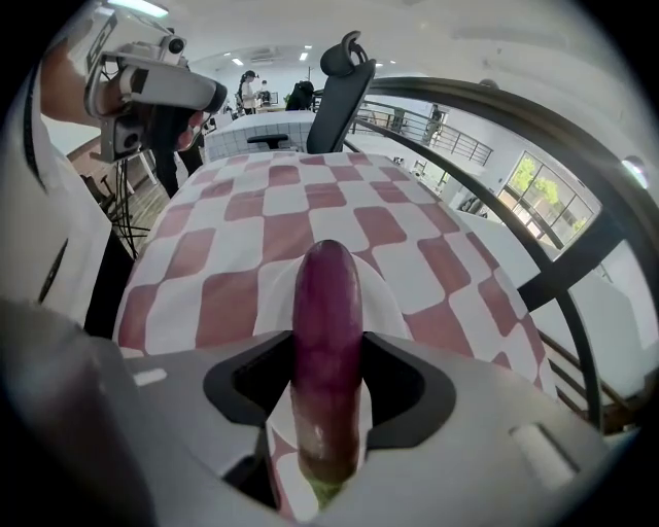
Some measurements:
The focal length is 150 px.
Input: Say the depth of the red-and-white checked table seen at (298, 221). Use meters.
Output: 0.217 m
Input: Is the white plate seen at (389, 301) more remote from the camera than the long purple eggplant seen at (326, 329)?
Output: yes
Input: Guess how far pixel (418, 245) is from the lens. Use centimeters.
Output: 20.6 cm
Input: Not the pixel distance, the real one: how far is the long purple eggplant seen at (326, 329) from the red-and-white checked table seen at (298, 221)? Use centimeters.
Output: 16.9 cm
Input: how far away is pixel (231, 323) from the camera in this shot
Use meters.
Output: 0.128 m
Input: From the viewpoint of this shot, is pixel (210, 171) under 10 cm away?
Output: no
